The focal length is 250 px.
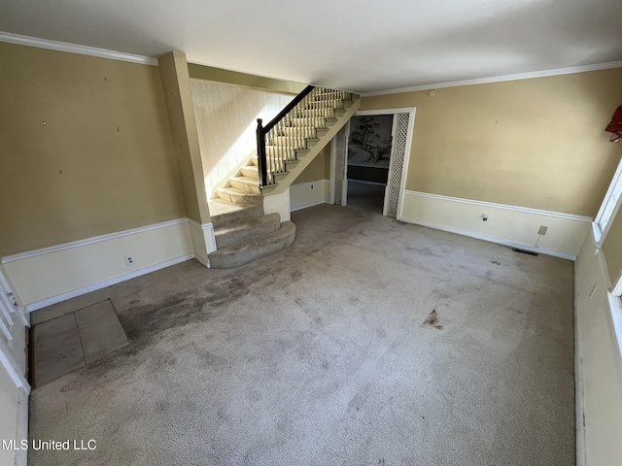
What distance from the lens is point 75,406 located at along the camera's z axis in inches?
61.7

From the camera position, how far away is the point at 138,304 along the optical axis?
2.53 meters

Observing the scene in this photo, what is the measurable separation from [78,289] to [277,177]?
9.17 feet

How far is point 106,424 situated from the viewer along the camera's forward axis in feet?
4.81

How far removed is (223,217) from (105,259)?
55.2 inches

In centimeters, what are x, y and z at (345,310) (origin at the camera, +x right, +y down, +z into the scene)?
(34, 76, 243)

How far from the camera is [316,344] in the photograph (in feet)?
6.68

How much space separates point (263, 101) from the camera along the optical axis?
469 centimetres

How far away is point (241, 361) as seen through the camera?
6.16 feet

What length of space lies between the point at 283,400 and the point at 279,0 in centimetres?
252

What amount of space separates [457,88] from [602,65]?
148cm

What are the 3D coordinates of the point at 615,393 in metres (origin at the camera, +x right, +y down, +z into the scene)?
(1.42, 0.75, 1.15)

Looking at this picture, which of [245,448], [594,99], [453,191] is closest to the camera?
[245,448]

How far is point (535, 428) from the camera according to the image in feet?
4.71

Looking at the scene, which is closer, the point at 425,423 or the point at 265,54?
the point at 425,423

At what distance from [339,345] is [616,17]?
3026 millimetres

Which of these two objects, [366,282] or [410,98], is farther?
[410,98]

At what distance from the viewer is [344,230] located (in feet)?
14.8

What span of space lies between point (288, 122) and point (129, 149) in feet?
8.29

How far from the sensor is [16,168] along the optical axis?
84.6 inches

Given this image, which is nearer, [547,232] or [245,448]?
[245,448]

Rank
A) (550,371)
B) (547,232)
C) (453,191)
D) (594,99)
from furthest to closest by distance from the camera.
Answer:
(453,191), (547,232), (594,99), (550,371)

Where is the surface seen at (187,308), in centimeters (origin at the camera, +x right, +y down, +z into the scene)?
(-124, 76, 248)
